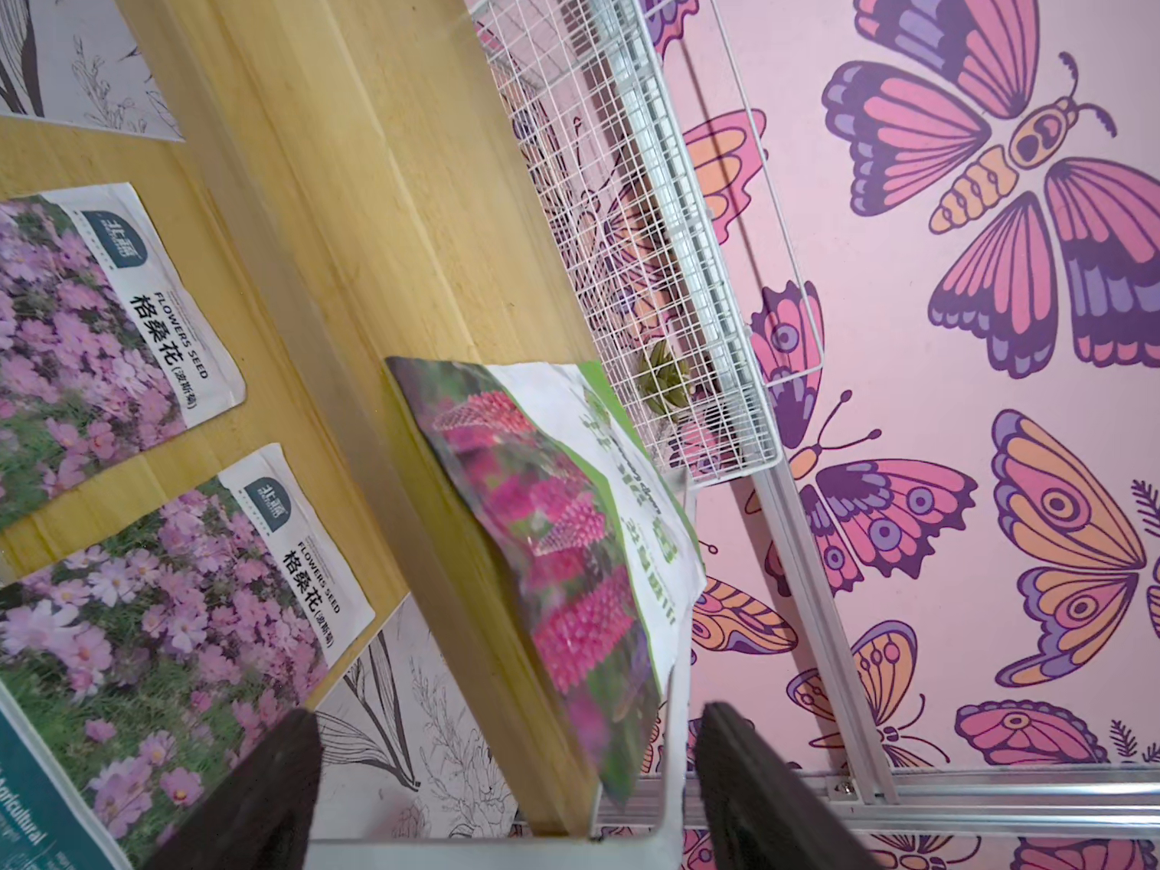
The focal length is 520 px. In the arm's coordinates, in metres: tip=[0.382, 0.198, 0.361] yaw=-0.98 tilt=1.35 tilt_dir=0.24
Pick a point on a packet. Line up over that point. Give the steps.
Packet: at (4, 348)
Going straight down, the gripper lands at: (64, 805)
Error right in the image ≈ -0.085 m
Error up in the image ≈ 0.126 m
Image right, in the arm's axes = (cos(yaw), sin(yaw)) = (cos(-0.98), sin(-0.98)) = (0.557, -0.830)
Image up, in the arm's axes = (-sin(yaw), cos(yaw)) = (0.830, 0.557)
Move = error right × image right + error up × image up = -0.085 × (0.557, -0.830) + 0.126 × (0.830, 0.557) = (0.057, 0.141) m
Goal = tip + move = (0.382, 0.198) + (0.057, 0.141) = (0.439, 0.339) m
Length of the move = √(0.057² + 0.141²) = 0.152 m
Lined up before the move (within 0.02 m)? 0.152 ≥ 0.02, so no
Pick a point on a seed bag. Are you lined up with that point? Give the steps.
Seed bag: at (80, 702)
Going straight down, the gripper lands at: (64, 805)
Error right in the image ≈ -0.009 m (as if seen from straight overhead; perspective puts the point's pixel right of the landing spot)
Error up in the image ≈ 0.028 m
Image right, in the arm's axes = (cos(yaw), sin(yaw)) = (cos(-0.98), sin(-0.98)) = (0.557, -0.830)
Image up, in the arm's axes = (-sin(yaw), cos(yaw)) = (0.830, 0.557)
Move = error right × image right + error up × image up = -0.009 × (0.557, -0.830) + 0.028 × (0.830, 0.557) = (0.018, 0.023) m
Goal = tip + move = (0.382, 0.198) + (0.018, 0.023) = (0.400, 0.221) m
Length of the move = √(0.018² + 0.023²) = 0.029 m
Lined up (within 0.02 m)? 0.029 ≥ 0.02, so no
